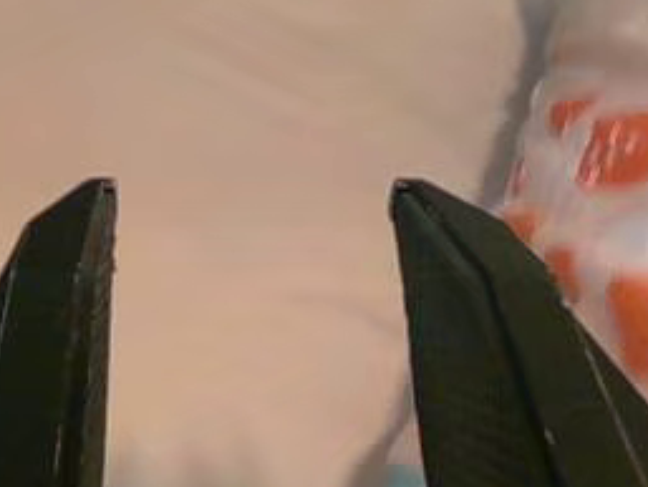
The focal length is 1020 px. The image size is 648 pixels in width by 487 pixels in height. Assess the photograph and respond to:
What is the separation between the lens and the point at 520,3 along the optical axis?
0.57 m

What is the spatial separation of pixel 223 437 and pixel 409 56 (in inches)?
9.46

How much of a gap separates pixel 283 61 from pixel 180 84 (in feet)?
0.18

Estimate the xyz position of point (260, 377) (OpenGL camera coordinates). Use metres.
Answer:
(-0.025, -0.049, -0.396)

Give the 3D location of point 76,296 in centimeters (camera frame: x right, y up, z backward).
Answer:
(-2.1, -0.5, -8.6)

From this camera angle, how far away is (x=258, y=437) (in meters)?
0.38

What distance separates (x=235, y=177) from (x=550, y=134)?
0.471ft

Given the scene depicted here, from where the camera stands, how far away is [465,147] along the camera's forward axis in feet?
1.61

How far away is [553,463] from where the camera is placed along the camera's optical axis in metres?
0.08

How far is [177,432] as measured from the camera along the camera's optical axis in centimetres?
37.7

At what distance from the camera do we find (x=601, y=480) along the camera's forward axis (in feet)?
0.25

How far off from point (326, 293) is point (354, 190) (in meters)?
0.06

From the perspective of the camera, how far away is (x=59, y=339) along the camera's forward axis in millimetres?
81

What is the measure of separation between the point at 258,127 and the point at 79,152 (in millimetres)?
87

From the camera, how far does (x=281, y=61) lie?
0.52 m

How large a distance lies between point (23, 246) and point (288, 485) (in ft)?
0.94

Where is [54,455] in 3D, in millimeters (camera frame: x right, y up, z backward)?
(-19, -15, -72)

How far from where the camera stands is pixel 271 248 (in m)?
0.44
